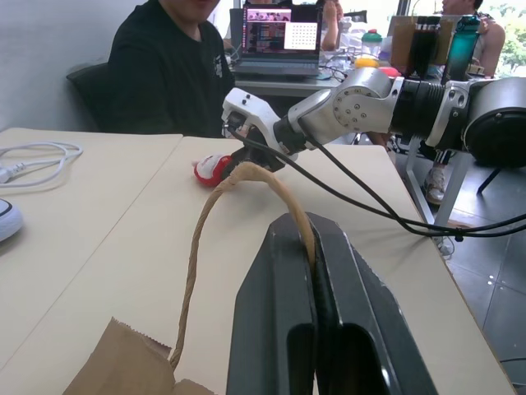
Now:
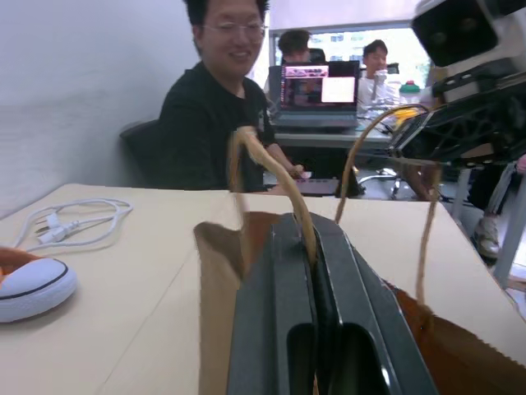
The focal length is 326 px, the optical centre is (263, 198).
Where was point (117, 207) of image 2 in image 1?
[66, 151]
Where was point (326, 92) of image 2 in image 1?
[289, 38]
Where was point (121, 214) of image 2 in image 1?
[70, 157]
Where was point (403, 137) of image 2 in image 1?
moved
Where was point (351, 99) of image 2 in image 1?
[313, 47]
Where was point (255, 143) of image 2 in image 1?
moved
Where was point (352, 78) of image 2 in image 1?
[315, 24]
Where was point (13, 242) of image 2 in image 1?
out of view
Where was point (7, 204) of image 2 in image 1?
out of view
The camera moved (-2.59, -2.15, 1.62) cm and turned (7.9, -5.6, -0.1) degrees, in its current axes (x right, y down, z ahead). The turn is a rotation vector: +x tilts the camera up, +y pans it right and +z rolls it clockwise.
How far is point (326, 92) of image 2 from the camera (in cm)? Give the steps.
Match in image 1: (289, 38)
Lens distortion: small
Without the rotation = (289, 38) rotated by (-7.9, 5.6, 0.1) degrees = (319, 89)
Disparity in x = 319 - 326 = -7 px, too small to triangulate
Depth by eye ≈ 135.7 cm
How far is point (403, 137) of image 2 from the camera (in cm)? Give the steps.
Match in image 1: it moved, so can't triangulate
Depth by eye ≈ 17.7 cm
